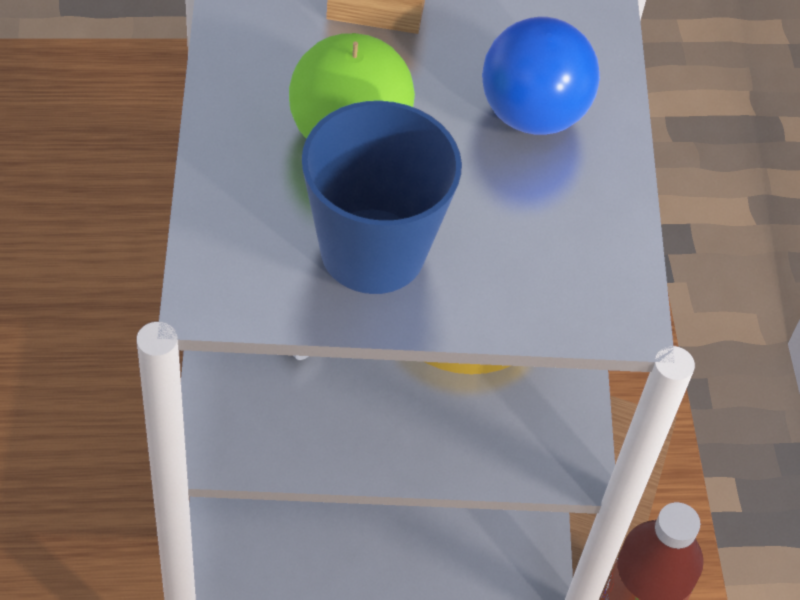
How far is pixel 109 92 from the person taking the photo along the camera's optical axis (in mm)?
1618

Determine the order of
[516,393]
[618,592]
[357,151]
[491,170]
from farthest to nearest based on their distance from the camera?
[618,592] > [516,393] > [491,170] > [357,151]

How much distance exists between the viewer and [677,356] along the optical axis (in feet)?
2.881

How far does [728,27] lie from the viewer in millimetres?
2589

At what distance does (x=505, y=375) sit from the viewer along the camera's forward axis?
1.060 meters

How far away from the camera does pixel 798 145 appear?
2460 millimetres

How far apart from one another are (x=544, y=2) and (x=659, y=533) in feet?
1.308

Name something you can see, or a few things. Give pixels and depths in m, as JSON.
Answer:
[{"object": "bottle", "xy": [658, 558], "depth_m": 1.196}, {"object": "cup", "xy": [382, 183], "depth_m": 0.900}]

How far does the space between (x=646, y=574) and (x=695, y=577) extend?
3.8 cm

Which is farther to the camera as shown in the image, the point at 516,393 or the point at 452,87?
the point at 516,393

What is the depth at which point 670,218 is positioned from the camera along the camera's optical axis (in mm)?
2364

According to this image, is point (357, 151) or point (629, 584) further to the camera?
point (629, 584)

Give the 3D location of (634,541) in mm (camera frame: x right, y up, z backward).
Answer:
(173, -178, -1217)

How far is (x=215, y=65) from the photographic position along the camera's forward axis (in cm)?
97.1

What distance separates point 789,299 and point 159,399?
1561 mm

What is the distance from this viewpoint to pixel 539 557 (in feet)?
3.846

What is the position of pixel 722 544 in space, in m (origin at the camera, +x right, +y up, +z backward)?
(0.406, -0.308, -2.074)

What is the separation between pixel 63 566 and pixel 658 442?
597 millimetres
